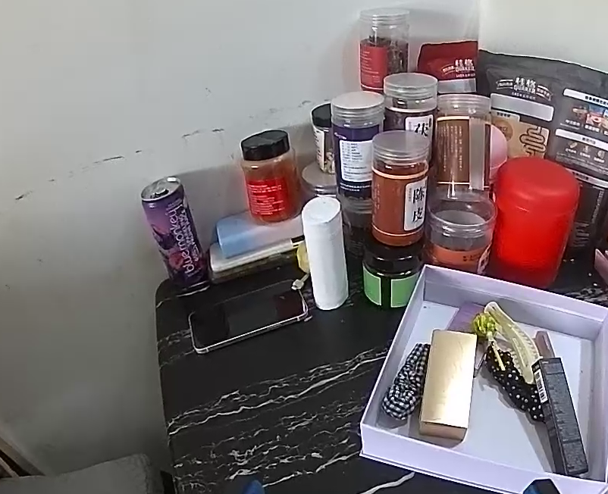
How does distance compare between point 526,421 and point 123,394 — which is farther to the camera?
point 123,394

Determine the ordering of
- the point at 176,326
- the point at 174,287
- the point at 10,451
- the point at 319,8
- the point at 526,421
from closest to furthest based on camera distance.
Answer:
the point at 526,421, the point at 319,8, the point at 176,326, the point at 174,287, the point at 10,451

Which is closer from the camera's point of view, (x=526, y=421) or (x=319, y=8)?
(x=526, y=421)

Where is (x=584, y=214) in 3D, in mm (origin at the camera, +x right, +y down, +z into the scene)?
(355, -59, 527)

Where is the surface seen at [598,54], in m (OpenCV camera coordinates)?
(0.416, -0.325, 0.566)

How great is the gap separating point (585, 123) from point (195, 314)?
0.54m

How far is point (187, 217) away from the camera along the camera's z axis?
0.59 metres

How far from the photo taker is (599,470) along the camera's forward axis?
1.014ft

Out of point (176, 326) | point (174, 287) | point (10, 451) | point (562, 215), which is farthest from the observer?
point (10, 451)

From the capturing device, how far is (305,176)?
0.60 m

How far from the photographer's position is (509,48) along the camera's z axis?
1.831 feet

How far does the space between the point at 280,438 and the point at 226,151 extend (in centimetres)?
36.0

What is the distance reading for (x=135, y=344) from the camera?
0.72m

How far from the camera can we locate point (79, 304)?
64.7 centimetres

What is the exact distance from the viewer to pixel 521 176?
0.48 m

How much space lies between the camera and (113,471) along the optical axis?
2.351 feet

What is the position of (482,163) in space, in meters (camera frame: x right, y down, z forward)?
(0.183, -0.096, 0.467)

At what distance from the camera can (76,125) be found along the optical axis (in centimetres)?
51.7

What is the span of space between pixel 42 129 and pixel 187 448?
0.42 meters

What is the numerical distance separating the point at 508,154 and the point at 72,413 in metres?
0.83

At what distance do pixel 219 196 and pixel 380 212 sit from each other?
23.6 cm

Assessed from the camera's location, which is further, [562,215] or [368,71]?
[368,71]

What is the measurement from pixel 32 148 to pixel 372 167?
41.7cm
